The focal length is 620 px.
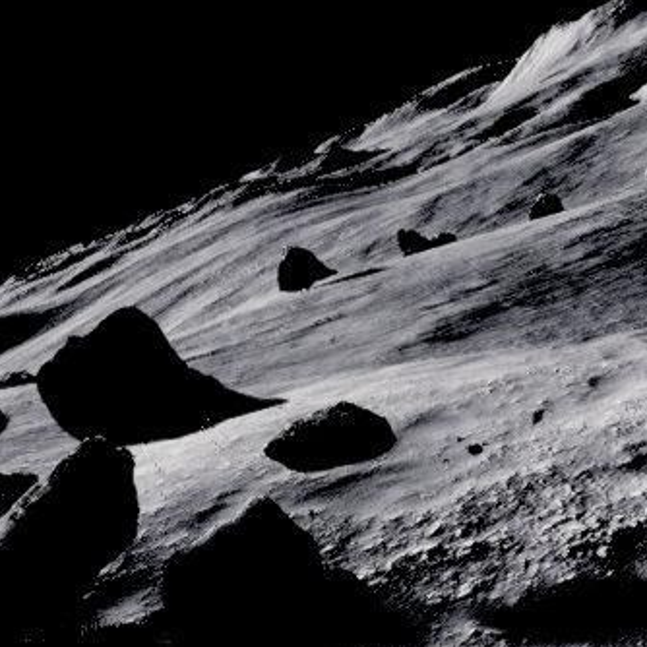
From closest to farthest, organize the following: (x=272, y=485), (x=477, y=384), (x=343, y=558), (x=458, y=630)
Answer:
1. (x=458, y=630)
2. (x=343, y=558)
3. (x=272, y=485)
4. (x=477, y=384)

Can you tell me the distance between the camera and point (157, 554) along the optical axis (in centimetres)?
556

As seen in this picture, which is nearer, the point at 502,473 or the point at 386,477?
the point at 502,473

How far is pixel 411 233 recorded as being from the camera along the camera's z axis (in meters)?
35.0

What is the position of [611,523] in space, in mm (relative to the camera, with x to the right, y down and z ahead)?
(1950, 1353, 3897)

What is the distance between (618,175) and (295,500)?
6227 cm

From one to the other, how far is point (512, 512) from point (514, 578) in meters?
0.98

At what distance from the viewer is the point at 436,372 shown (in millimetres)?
10461

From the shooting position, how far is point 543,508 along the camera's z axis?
14.5 feet

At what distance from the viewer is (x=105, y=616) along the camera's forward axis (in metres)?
4.69

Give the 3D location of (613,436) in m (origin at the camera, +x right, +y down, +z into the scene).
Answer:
(2.71, 1.06, 5.51)

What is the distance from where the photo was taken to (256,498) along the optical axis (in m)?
4.72

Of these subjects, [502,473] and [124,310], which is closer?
[502,473]

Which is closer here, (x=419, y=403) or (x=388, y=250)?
(x=419, y=403)

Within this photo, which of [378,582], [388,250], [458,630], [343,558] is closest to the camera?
[458,630]

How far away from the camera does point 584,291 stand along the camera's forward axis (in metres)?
14.9

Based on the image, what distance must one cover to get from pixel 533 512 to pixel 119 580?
357 cm

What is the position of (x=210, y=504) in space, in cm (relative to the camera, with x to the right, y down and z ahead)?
(-119, 194, 647)

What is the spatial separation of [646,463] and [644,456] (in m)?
0.18

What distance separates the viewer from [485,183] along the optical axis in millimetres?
80116

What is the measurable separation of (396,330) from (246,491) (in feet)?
32.7

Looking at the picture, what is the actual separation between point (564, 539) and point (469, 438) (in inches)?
106

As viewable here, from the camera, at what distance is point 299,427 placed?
5227mm
